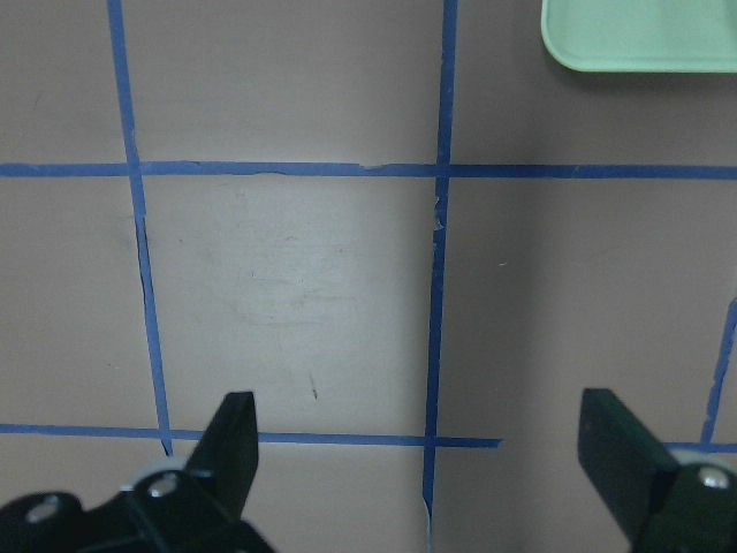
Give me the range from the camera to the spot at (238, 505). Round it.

The distance between the camera and the spot at (238, 505) comes out to 5 inches.

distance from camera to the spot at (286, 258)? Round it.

The z-distance from the camera to the spot at (286, 258) is 17 inches.

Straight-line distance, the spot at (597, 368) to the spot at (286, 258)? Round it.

distance from the spot at (597, 368) to the spot at (286, 258) is roughly 11 inches

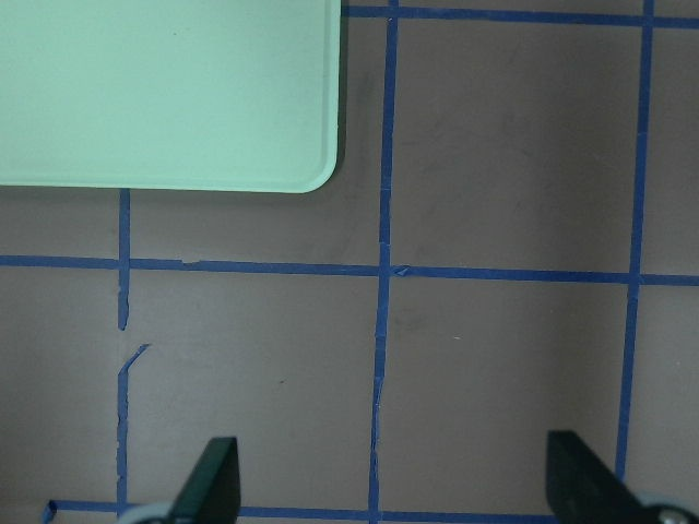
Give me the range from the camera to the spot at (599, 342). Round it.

The distance between the camera and the spot at (599, 342) comes out to 19 inches.

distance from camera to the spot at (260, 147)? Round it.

The z-distance from the camera to the spot at (260, 147) is 18 inches.

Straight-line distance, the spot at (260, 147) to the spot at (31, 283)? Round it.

distance from the spot at (260, 147) to the spot at (31, 283) is roughly 10 inches

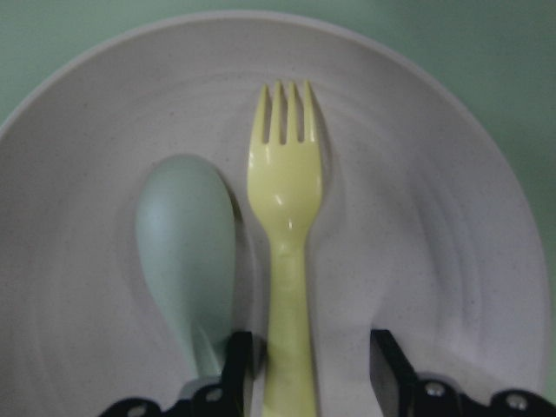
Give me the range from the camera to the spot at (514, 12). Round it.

The distance between the camera and the spot at (514, 12) comes out to 6 inches.

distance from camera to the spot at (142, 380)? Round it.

The z-distance from the camera to the spot at (142, 380) is 6 inches.

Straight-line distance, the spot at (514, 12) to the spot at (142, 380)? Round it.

distance from the spot at (514, 12) to the spot at (142, 380) is roughly 8 inches

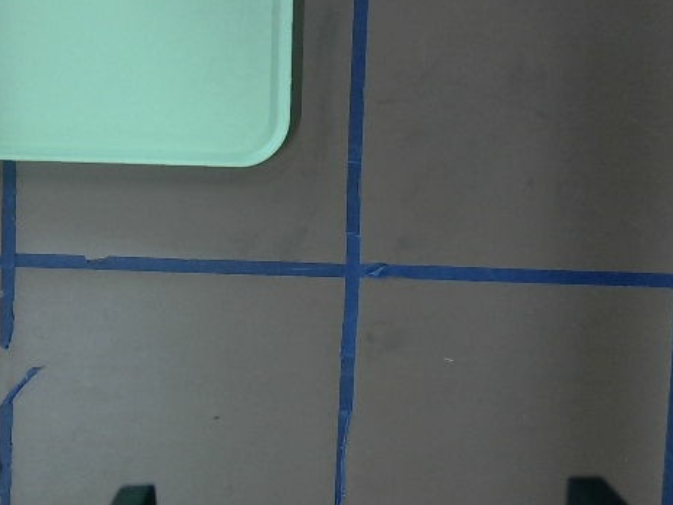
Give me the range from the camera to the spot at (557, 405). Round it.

The distance between the camera and the spot at (557, 405) comes out to 20 inches.

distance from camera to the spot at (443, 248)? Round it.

The z-distance from the camera to the spot at (443, 248) is 19 inches.

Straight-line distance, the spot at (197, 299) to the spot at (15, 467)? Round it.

distance from the spot at (197, 299) to the spot at (15, 467) is roughly 7 inches

